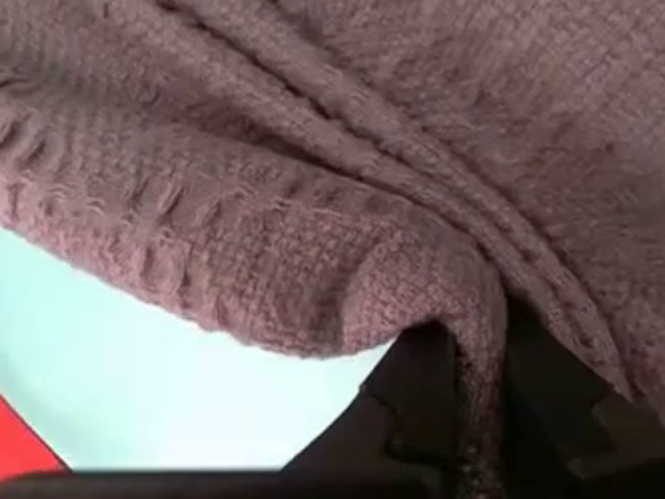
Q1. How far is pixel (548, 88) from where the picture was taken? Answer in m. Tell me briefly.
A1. Roughly 0.107 m from the viewpoint.

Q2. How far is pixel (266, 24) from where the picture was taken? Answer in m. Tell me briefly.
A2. Roughly 0.124 m from the viewpoint.

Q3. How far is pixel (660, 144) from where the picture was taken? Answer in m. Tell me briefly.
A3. Roughly 0.100 m from the viewpoint.

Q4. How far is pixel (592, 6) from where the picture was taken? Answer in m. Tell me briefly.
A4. Roughly 0.100 m from the viewpoint.

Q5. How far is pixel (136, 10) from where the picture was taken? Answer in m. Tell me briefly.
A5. Roughly 0.132 m from the viewpoint.

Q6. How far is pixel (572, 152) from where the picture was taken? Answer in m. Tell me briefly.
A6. Roughly 0.108 m from the viewpoint.

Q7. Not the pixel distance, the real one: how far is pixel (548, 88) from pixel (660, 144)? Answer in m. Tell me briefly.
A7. Just about 0.021 m.

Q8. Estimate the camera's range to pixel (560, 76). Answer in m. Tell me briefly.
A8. I'd say 0.105 m.

